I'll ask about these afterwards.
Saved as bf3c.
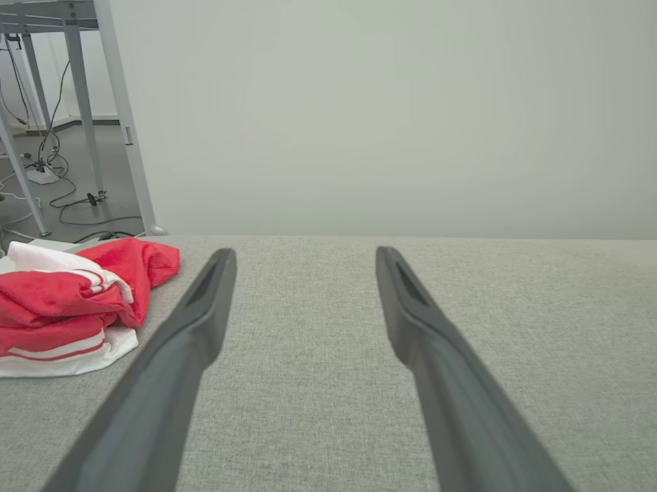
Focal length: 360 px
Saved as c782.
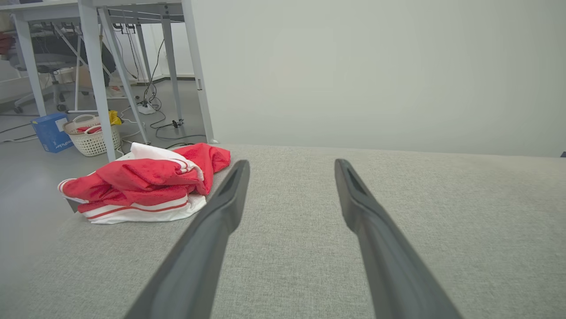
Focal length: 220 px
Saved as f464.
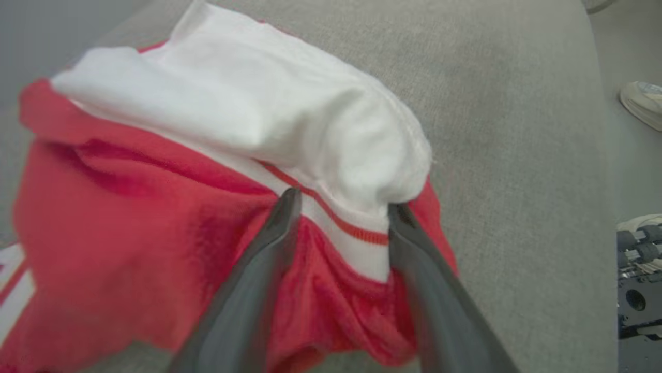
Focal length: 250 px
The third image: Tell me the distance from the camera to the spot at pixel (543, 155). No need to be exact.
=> roughly 7 inches
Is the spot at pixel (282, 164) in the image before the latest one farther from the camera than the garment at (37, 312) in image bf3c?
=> yes
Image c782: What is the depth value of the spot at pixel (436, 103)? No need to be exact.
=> roughly 24 inches
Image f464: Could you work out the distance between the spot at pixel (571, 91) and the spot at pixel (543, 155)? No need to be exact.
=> roughly 3 inches
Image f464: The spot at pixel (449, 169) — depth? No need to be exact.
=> roughly 6 inches
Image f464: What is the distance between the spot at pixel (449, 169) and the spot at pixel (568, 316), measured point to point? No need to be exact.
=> roughly 4 inches
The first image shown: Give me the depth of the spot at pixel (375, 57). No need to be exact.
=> roughly 22 inches
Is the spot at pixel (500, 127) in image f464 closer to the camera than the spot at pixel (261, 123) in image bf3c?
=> yes
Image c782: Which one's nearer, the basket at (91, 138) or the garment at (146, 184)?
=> the garment
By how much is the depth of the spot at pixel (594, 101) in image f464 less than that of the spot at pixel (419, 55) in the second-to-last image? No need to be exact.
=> 14 inches
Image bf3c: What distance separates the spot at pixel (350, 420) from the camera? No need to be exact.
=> roughly 10 inches
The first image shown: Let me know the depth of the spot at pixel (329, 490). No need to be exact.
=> roughly 8 inches
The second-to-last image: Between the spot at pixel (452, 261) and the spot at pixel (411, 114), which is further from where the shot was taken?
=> the spot at pixel (411, 114)
